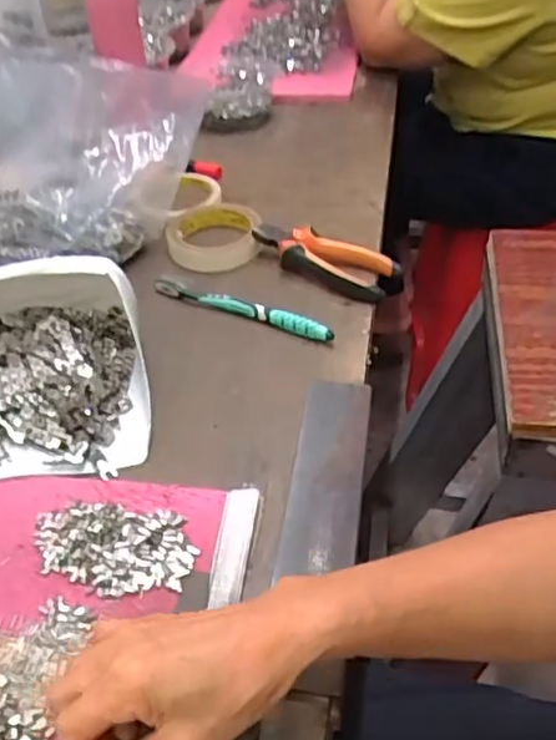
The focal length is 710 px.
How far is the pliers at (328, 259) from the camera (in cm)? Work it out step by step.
Edges: (251, 233), (402, 287)
Real size across the view ≈ 15.3 cm
Size in the image = √((402 - 251)² + (287 - 233)²) = 160 px
Depth = focal length × real size / size in the image = 710 × 15.3 / 160 = 67.9 cm
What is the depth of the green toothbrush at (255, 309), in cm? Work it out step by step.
Edges: (156, 281), (334, 337)
Real size across the view ≈ 16.9 cm
Size in the image = √((334 - 156)² + (337 - 281)²) = 187 px
Depth = focal length × real size / size in the image = 710 × 16.9 / 187 = 64.2 cm
